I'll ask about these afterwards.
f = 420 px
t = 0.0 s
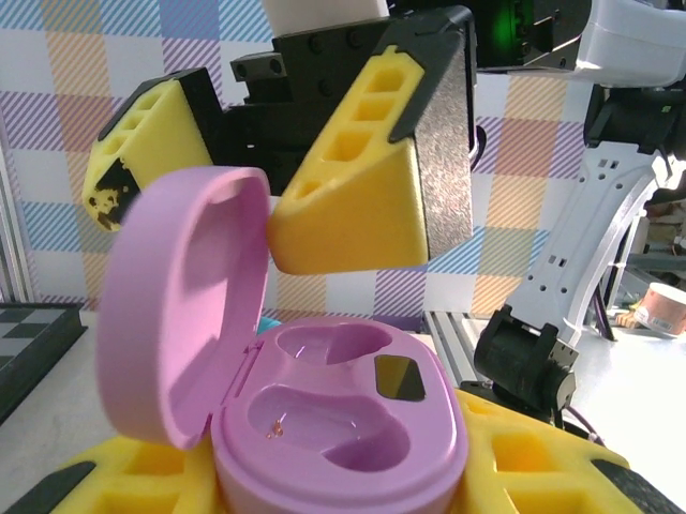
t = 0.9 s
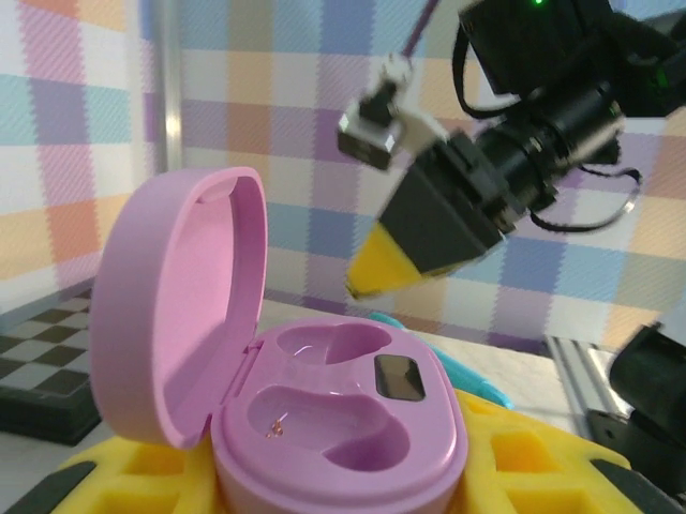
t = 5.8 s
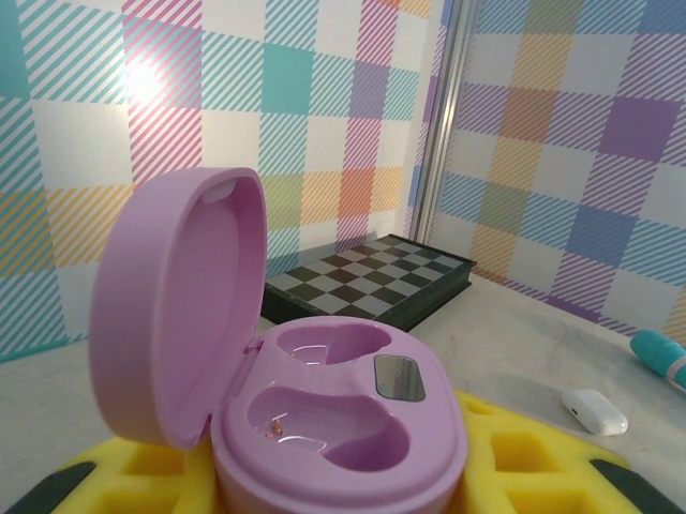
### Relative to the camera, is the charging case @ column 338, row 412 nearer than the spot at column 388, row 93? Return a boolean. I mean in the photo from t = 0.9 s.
true

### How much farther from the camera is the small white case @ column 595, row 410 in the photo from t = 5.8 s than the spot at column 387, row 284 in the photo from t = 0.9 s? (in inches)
8.3 inches

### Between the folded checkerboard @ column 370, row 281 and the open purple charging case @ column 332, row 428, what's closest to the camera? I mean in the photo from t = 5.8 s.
the open purple charging case

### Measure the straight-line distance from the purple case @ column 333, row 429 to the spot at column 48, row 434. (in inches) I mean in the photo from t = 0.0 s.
roughly 19.9 inches

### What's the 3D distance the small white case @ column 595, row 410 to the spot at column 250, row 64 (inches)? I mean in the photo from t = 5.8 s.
roughly 22.2 inches

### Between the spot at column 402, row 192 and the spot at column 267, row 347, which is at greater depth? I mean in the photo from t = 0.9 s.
the spot at column 402, row 192

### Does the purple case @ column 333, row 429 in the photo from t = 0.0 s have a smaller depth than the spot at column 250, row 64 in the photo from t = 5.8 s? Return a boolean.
true

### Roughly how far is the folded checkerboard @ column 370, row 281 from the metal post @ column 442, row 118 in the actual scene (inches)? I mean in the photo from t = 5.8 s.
roughly 16.7 inches

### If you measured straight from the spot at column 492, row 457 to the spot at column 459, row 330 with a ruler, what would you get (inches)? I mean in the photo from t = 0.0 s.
roughly 26.2 inches

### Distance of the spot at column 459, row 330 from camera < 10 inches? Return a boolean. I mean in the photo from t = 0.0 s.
false

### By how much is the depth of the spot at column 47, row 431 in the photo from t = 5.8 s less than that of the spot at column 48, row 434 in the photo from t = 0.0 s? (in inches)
3.5 inches

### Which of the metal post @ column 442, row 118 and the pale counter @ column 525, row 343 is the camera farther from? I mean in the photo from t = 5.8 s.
the metal post

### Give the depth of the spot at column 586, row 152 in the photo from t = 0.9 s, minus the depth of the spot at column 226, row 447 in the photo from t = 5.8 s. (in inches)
7.7 inches

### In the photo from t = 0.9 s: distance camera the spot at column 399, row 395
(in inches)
roughly 2.8 inches

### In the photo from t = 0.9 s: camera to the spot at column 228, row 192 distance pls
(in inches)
roughly 3.1 inches

